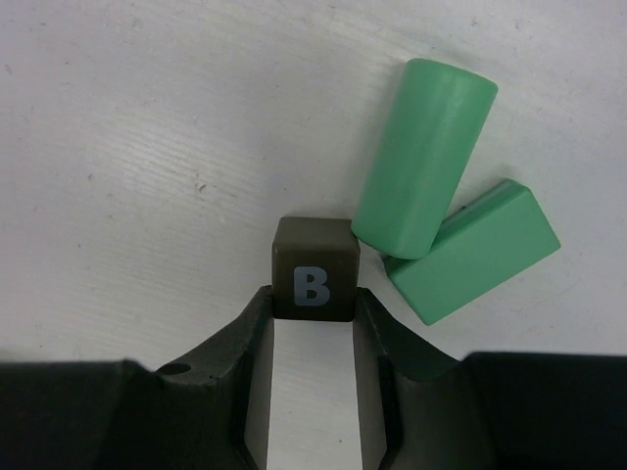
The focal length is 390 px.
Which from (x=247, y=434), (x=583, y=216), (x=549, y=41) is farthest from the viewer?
(x=583, y=216)

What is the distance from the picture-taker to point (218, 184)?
0.149m

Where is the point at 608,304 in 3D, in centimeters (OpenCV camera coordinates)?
(12.2, 2.7, 16.1)

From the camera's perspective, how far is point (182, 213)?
15.4 centimetres

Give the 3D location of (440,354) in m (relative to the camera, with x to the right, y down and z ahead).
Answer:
(0.025, 0.024, 0.082)

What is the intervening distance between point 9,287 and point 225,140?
0.399ft

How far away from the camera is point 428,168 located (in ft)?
0.392

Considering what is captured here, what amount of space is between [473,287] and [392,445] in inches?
3.76

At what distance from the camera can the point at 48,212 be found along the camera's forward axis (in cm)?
15.6

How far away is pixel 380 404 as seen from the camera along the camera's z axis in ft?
0.224

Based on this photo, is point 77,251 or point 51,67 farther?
point 77,251

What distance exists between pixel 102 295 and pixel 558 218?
0.193m

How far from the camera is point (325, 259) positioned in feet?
0.424

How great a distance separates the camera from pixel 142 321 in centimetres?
17.3

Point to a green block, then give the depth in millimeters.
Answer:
(475,253), 140 millimeters

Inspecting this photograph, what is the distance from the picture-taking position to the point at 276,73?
0.439ft

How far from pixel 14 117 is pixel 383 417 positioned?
0.166 metres

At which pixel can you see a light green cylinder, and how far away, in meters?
(423,158), 0.118 meters

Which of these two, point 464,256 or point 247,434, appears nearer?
point 247,434
